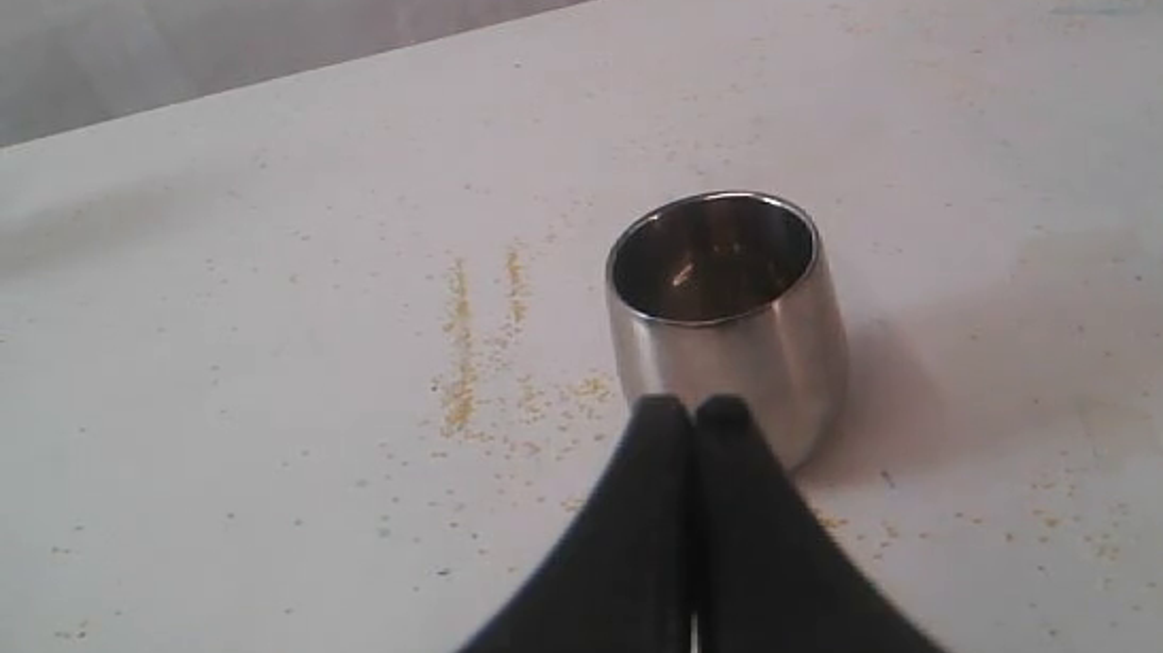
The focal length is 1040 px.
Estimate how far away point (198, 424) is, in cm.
41.2
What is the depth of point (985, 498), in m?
0.312
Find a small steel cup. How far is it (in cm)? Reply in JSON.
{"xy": [719, 292], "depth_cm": 35.2}
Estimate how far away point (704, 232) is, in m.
0.343
